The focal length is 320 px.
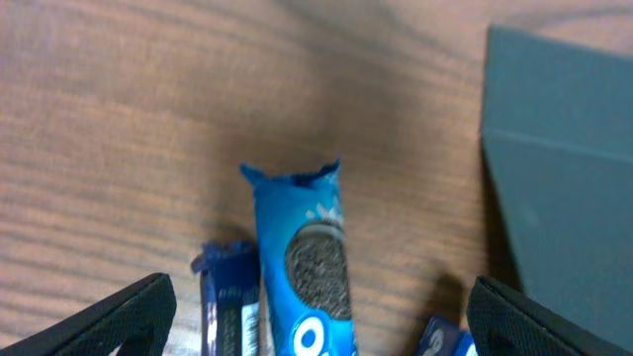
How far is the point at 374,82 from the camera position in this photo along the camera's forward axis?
20.1 centimetres

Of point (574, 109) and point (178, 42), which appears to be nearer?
point (178, 42)

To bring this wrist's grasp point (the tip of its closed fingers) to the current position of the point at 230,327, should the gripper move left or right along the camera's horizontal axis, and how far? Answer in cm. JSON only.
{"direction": "left", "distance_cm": 3.9}

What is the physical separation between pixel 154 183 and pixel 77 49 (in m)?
0.091

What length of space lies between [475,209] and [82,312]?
19.4 cm

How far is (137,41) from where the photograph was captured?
0.187 metres

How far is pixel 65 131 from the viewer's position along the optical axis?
175mm

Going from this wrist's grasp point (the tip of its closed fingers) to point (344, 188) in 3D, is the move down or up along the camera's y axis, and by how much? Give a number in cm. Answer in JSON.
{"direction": "up", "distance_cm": 2.8}

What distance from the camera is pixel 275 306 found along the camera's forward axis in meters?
0.139

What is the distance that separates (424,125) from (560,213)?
0.090m

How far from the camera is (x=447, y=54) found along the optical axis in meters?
0.210

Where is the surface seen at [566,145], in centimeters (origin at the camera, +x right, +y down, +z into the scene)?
(16.2, -2.2, 20.9)

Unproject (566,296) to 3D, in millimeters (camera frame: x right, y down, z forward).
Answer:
(117, 56, 151)

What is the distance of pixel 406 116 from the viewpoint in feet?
0.655

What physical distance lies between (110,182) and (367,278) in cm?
15.1

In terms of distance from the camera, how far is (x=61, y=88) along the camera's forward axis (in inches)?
7.00

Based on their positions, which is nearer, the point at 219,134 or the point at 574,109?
the point at 219,134

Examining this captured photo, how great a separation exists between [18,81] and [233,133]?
120 mm

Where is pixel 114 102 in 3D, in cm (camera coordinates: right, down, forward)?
(-11.6, -4.3, 18.0)

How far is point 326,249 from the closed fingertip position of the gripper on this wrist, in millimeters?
46

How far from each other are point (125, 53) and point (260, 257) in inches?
5.65

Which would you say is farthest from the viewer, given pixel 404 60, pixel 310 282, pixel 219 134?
pixel 404 60

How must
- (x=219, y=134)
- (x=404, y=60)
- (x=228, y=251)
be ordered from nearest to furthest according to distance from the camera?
(x=228, y=251), (x=219, y=134), (x=404, y=60)

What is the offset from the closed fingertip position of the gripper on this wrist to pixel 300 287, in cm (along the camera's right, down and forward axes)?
(-0.7, 1.2, 3.9)

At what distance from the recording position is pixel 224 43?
0.634 feet

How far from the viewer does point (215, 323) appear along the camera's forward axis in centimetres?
14.3

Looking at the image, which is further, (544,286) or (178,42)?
(178,42)
